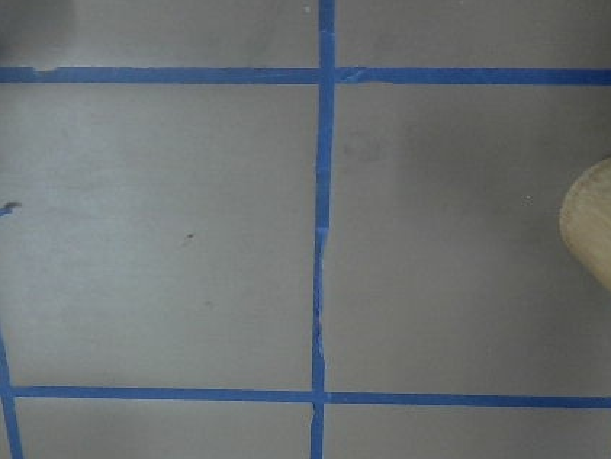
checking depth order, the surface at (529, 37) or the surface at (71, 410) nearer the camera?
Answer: surface at (529, 37)
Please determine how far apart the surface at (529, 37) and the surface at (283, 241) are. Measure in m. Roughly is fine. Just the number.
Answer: 0.21
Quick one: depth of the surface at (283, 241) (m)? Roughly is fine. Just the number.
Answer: 0.48
